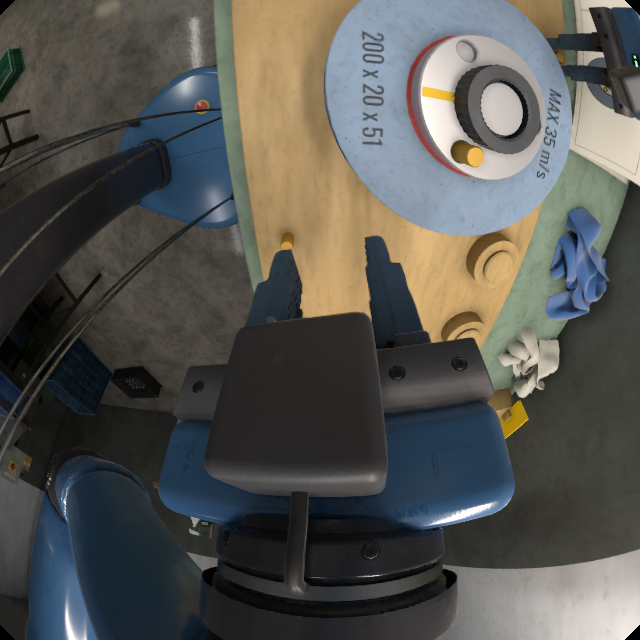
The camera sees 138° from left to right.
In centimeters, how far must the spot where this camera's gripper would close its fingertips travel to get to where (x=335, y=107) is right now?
9.5

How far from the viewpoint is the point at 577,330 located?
36.0 centimetres

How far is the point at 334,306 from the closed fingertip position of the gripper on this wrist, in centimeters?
17.3

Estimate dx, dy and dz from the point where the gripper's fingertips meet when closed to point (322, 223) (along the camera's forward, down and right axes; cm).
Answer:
(9.7, -6.1, -0.4)

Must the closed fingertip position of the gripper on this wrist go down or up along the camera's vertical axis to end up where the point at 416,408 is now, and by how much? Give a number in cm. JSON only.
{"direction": "down", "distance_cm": 5.6}

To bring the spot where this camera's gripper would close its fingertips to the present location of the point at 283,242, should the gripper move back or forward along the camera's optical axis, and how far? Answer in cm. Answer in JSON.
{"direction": "forward", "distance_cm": 8.7}

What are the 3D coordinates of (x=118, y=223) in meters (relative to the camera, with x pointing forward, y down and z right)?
(1.015, -0.488, -1.019)

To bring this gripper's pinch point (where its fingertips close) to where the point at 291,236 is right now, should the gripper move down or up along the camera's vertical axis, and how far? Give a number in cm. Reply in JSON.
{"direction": "up", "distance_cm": 4.8}

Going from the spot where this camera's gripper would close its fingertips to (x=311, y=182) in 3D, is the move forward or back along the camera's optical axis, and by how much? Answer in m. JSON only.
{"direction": "forward", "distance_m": 0.068}

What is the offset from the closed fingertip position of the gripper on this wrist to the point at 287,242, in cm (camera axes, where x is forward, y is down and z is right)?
(8.7, -3.9, -3.7)

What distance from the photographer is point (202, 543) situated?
1.44 meters

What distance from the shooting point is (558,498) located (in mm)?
328

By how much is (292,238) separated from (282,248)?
0.050 feet

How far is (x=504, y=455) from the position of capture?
4.5cm

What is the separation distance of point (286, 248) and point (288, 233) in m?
0.02

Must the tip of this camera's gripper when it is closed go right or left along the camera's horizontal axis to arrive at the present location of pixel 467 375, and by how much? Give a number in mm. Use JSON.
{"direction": "right", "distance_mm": 32}

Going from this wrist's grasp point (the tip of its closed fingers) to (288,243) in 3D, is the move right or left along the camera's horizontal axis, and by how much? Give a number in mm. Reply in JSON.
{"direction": "left", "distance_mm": 36}

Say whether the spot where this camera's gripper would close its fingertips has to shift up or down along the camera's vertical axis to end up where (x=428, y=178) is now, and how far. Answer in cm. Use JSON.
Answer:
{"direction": "up", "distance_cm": 6.0}

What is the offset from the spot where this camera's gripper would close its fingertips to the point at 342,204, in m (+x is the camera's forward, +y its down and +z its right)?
(0.084, -0.077, 0.015)
